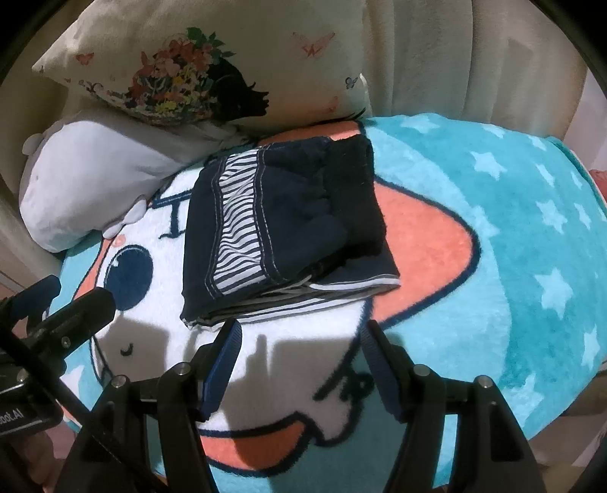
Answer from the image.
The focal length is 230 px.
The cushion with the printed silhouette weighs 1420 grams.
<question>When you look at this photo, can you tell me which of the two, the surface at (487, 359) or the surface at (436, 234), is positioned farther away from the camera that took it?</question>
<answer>The surface at (436, 234)</answer>
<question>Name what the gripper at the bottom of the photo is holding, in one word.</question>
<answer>Nothing</answer>
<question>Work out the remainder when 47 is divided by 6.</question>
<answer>5</answer>
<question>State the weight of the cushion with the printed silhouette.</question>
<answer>1420 grams</answer>
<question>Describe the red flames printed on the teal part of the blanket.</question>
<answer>The teal part of the blanket has pale stars printed on it, not red flames.</answer>
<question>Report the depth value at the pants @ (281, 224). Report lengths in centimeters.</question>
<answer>14.5 cm</answer>
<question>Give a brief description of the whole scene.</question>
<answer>A folded dark garment with a striped panel lies on a teal blanket printed with a cartoon character. A cushion with a floral-haired silhouette and a pale plush item sit behind it. Black gripper parts reach in from the bottom and left edges.</answer>
